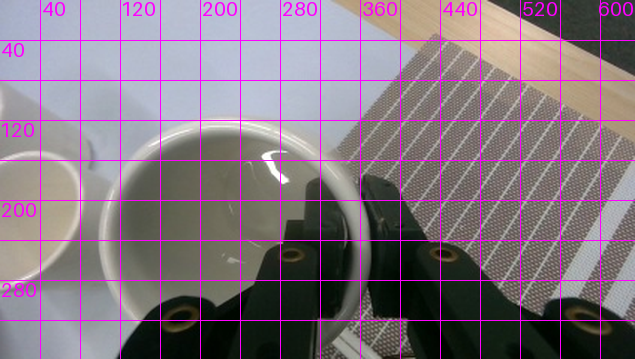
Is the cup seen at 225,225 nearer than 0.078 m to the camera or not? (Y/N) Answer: N
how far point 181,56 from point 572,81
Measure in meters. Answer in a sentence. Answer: I'd say 0.299 m.
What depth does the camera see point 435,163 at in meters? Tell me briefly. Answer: Estimated at 0.210 m.
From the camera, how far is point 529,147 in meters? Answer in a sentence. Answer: It's about 0.209 m away.
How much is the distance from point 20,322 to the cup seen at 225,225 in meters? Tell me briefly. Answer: approx 0.160 m
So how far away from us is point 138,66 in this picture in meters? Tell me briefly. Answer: 0.247 m, roughly.
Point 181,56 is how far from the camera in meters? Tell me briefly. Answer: 0.249 m, roughly.
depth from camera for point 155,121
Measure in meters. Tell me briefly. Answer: Looks like 0.232 m.
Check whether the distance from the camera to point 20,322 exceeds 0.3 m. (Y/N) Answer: N
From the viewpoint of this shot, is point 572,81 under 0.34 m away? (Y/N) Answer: Y
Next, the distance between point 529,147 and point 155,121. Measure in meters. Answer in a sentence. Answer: The distance is about 0.255 m.
